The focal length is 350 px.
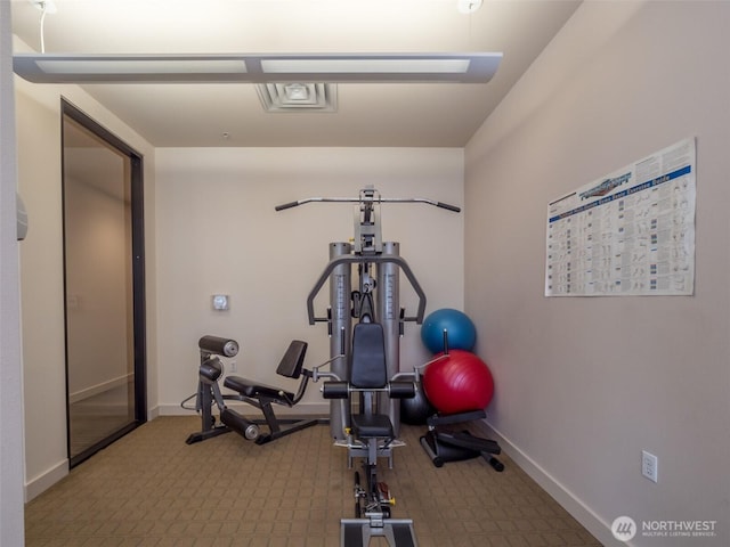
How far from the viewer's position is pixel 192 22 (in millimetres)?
1914

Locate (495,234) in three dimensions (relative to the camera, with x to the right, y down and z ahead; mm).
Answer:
(1074, -324, 2895)

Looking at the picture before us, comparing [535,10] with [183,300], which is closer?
[535,10]

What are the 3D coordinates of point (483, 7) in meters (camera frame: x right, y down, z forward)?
(0.62, -1.39, 1.84)

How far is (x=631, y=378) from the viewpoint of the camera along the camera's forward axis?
1.53m

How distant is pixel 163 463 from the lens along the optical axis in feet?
8.36

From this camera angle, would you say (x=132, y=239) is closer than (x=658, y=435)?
No

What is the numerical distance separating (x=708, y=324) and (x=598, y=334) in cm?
53

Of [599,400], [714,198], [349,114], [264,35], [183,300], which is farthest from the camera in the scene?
[183,300]

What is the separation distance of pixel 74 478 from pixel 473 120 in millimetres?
3997

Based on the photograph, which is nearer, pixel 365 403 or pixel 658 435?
pixel 658 435

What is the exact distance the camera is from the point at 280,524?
1867mm

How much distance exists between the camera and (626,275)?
1.56m

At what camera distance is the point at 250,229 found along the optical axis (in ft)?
11.8

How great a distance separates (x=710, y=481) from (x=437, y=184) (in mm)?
2999

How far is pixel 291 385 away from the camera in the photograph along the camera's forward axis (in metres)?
3.59

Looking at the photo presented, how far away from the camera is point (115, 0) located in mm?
1774

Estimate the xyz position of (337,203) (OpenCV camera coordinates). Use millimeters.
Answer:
(-286, -719, 3607)

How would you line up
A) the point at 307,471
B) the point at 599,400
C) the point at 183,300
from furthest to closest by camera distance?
1. the point at 183,300
2. the point at 307,471
3. the point at 599,400

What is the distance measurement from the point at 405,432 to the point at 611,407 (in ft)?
5.99

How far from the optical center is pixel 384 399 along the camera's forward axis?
2756mm

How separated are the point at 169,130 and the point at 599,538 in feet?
13.6

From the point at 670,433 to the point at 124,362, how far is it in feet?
14.7
